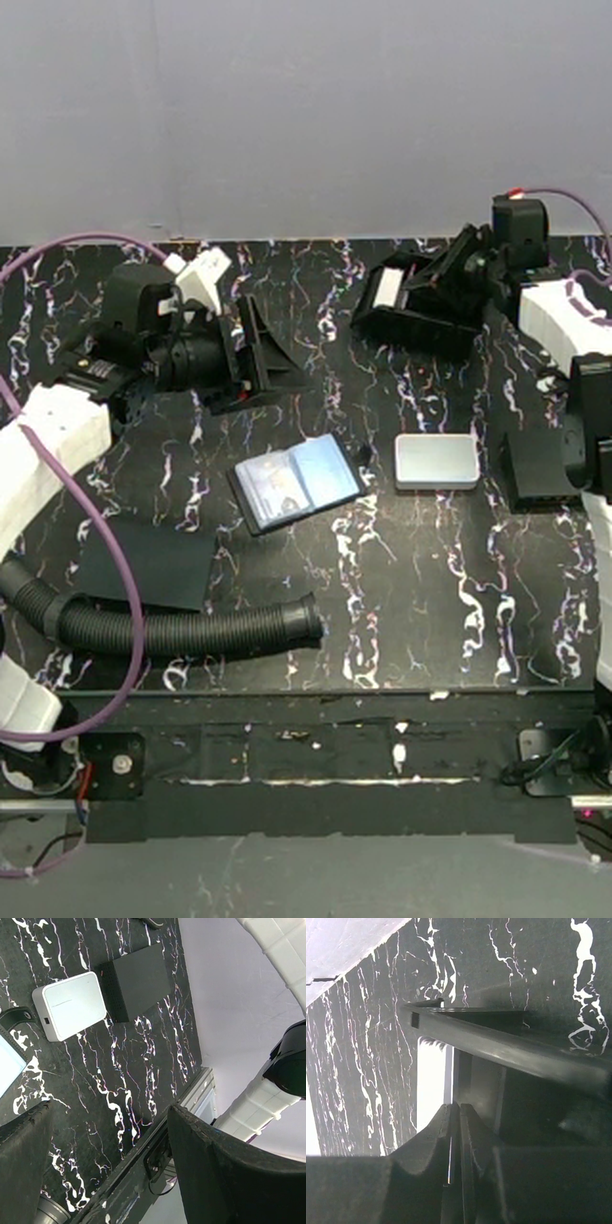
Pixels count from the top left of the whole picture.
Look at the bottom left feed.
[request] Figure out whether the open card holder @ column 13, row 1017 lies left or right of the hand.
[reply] left
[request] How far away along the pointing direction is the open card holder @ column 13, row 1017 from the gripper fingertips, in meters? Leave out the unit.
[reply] 0.176
